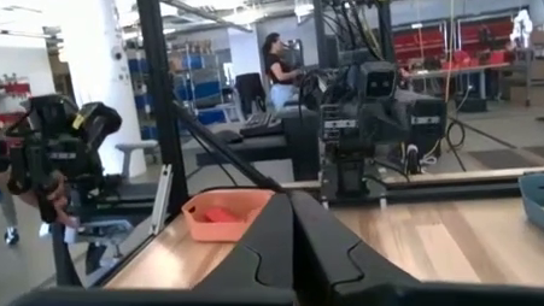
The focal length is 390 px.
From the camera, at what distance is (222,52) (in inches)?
201.20

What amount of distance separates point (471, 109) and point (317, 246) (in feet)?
18.45

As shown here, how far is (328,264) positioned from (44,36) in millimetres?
5786

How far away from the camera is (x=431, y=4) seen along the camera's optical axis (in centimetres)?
474.9

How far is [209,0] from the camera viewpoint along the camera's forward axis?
484.4 centimetres

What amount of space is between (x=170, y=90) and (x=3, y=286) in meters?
2.53

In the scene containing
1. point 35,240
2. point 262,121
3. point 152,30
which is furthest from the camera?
point 35,240

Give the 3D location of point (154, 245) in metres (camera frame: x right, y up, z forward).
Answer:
(-0.209, -0.164, 0.687)

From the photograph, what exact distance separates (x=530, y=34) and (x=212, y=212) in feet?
17.50

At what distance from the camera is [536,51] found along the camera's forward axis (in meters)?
4.75

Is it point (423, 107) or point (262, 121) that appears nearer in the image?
point (423, 107)

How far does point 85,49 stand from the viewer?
4163 mm

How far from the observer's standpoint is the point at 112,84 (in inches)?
169.14

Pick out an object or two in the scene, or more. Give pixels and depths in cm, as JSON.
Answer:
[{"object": "orange tray", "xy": [224, 212], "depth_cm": 74.8}]

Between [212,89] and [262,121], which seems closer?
[262,121]

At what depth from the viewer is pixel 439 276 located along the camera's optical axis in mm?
494

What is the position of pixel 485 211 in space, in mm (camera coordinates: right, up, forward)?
(353, -97, 671)

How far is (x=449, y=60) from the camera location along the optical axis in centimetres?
484.8
